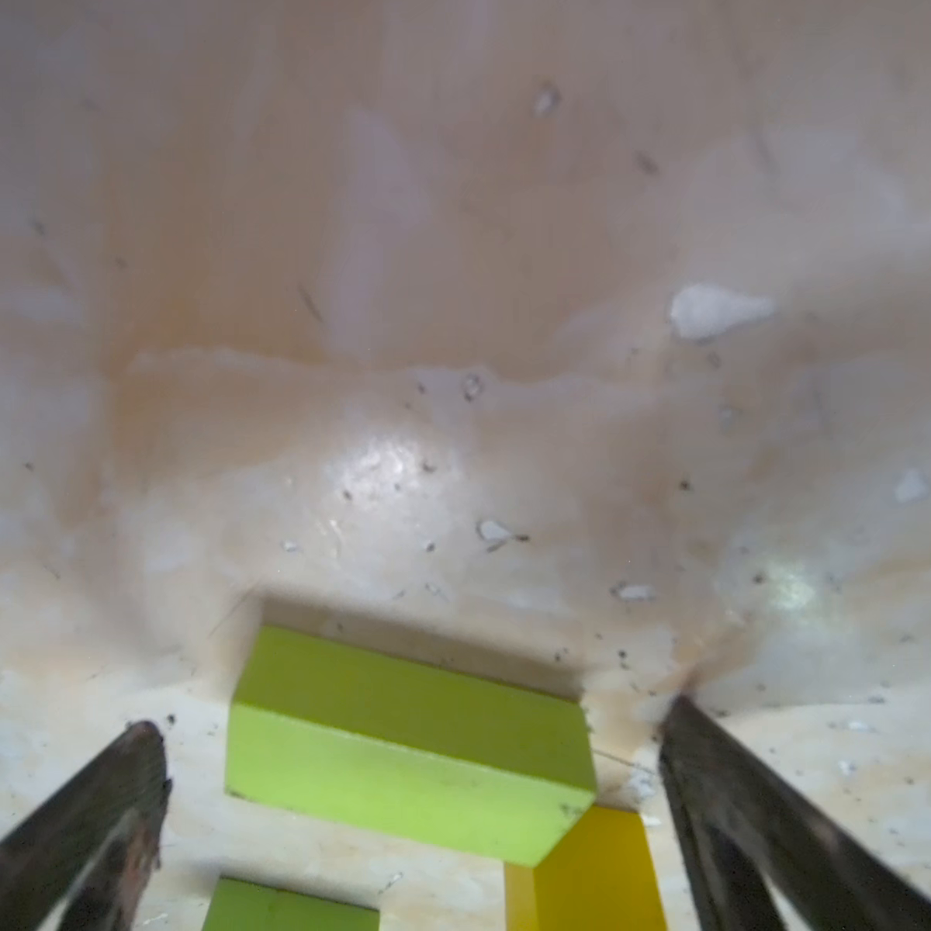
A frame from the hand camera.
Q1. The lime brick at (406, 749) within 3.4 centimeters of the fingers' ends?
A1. yep

